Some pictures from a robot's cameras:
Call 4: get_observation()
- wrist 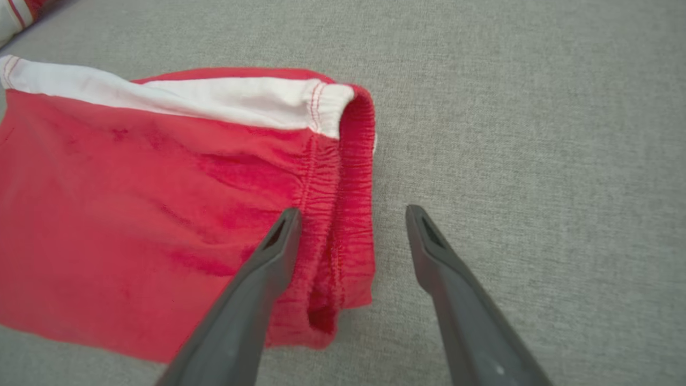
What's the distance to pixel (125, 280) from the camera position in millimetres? ~144mm
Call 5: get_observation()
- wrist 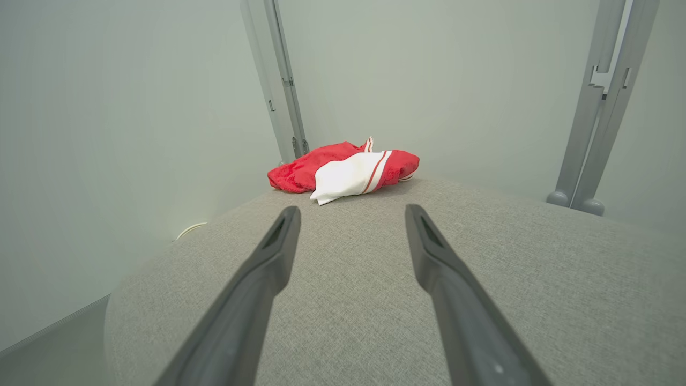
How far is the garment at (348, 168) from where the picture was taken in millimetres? ~439mm
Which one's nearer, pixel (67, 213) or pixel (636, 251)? pixel (636, 251)
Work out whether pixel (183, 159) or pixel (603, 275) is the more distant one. pixel (183, 159)
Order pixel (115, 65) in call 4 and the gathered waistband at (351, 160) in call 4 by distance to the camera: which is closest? the gathered waistband at (351, 160) in call 4
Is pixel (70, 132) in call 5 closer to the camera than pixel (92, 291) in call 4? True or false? false
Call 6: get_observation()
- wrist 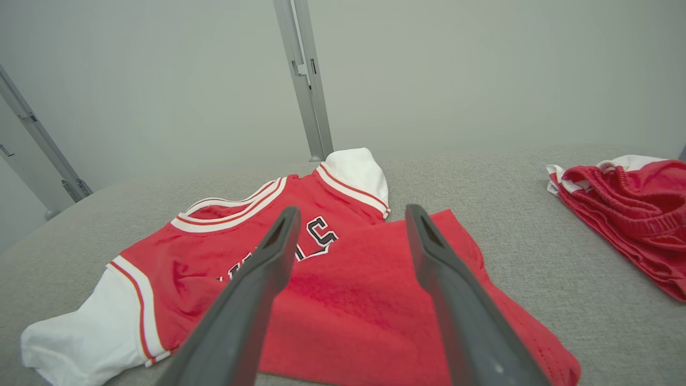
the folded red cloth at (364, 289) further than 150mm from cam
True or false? true
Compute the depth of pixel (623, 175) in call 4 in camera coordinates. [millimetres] ~124mm
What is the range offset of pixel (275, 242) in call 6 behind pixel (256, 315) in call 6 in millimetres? ~21mm
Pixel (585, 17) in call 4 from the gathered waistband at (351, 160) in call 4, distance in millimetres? ~189mm
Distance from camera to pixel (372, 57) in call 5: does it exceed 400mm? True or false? true
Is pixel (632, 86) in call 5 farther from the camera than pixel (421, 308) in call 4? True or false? true
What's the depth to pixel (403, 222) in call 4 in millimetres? ~131mm
